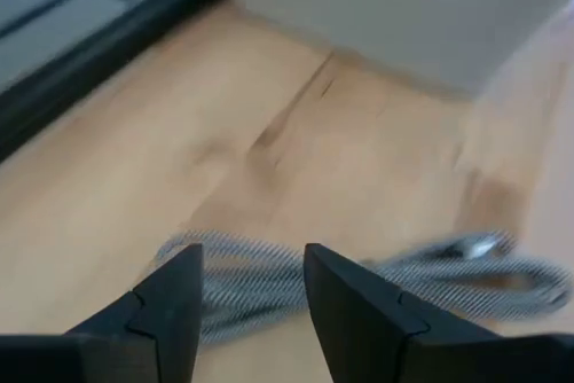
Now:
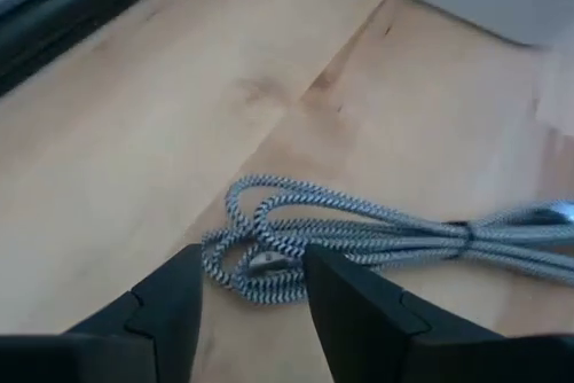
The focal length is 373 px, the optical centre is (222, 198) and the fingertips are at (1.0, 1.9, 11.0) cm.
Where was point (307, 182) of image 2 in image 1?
[238, 235]
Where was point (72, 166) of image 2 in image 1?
[49, 224]
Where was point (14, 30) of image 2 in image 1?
[5, 113]
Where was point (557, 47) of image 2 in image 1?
[485, 96]
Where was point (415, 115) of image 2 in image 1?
[346, 165]
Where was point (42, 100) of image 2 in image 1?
[27, 169]
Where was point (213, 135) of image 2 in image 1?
[165, 193]
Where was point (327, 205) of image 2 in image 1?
[253, 254]
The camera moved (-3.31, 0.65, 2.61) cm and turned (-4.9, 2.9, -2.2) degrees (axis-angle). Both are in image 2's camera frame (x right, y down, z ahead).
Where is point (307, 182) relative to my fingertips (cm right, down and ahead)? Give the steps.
Same point in image 1: (238, 235)
Lens distortion: small
Corrected for the turn = (238, 235) rotated by (4.9, -2.9, 2.2) degrees = (218, 203)
Disparity in x = 218 - 307 = -89 px
Pixels from centre = 218 - 222 = -4 px
Depth = (focal length * move right - pixels from centre * move ahead) / disparity = (373 * (-3.31) - (-4) * 2.61) / (-89) = (-1234.63 - (-10.44)) / (-89) = -1224.19 / (-89) = 13.8 cm
Right of the camera = (x - centre x) * depth / focal length = (307 - 222) * 13.8 / 373 = 3.1 cm
Down from the camera = (y - centre y) * depth / focal length = (182 - 198) * 13.8 / 373 = -0.6 cm
Offset = (right, down, depth) - fingertips = (3.1, -0.6, 13.8) - (1.0, 1.9, 11.0) = (2.1, -2.5, 2.8) cm
Is that point where the fingertips would close? no
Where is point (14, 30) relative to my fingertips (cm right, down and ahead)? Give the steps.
Same point in image 1: (5, 113)
Lens distortion: small
Corrected for the turn = (5, 113) rotated by (4.9, -2.9, 2.2) degrees = (-23, 66)
Disparity in x = -23 - 14 = -37 px
Pixels from centre = -23 - 222 = -245 px
Depth = (focal length * move right - pixels from centre * move ahead) / disparity = (373 * (-3.31) - (-245) * 2.61) / (-37) = (-1234.63 - (-639.45)) / (-37) = -595.18 / (-37) = 16.1 cm
Right of the camera: about -9.2 cm
Down from the camera: about -7.3 cm
Offset = (right, down, depth) - fingertips = (-9.2, -7.3, 16.1) - (1.0, 1.9, 11.0) = (-10.2, -9.2, 5.1) cm
Is that point where the fingertips would close? no
